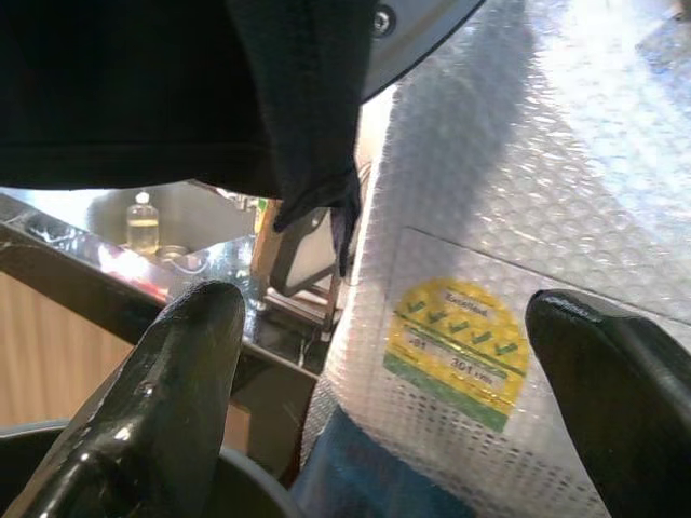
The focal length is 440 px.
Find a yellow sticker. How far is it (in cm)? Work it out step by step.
Location: (457, 344)
Edge pixels: (395, 308), (523, 378)
Apparent size = √((523 − 395)² + (378 − 308)²) = 146 px
Actual size ≈ 8.2 cm
Distance = focal length × actual size ÷ apparent size = 440 × 8.2 ÷ 146 = 24.7 cm
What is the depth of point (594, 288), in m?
0.198
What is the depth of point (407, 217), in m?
0.245
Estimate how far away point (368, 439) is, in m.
0.336
